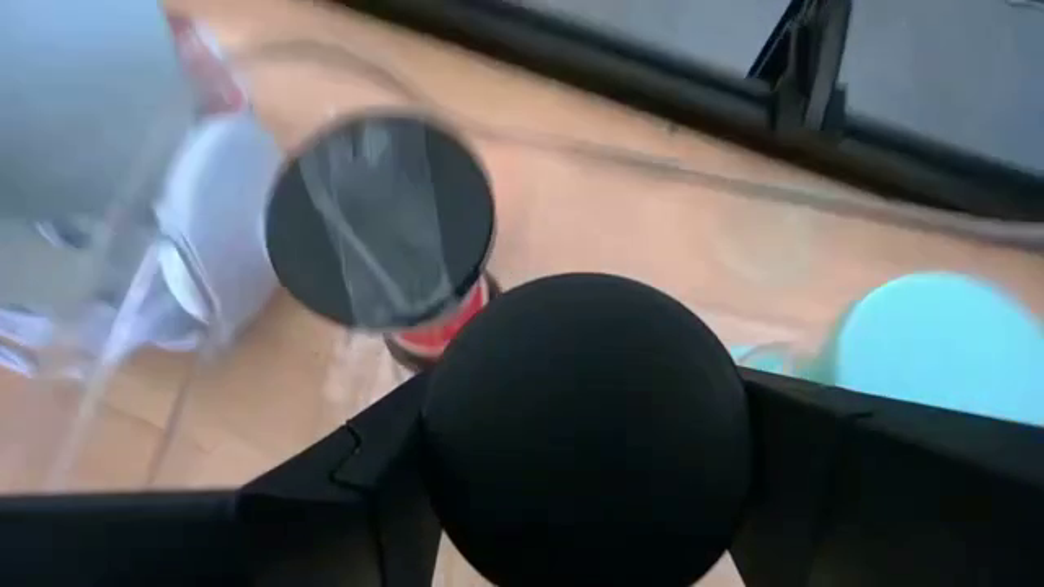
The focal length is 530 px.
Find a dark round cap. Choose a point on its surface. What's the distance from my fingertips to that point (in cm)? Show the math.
Where the fingertips would meet: pixel (571, 382), depth: about 10.9 cm
Dark round cap: pixel (584, 418), depth: about 7.3 cm
Ahead = object depth - fingertip depth = 7.3 - 10.9 = -3.6 cm
Right of the fingertips: about -0.2 cm
Down from the fingertips: about -0.1 cm
Total distance = sqrt(ahead^2 + right^2 + down^2) = sqrt((-3.6)^2 + (-0.2)^2 + (-0.1)^2) = 3.6 cm
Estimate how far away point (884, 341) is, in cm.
10.5
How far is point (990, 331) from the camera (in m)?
0.105
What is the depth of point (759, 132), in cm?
21.7
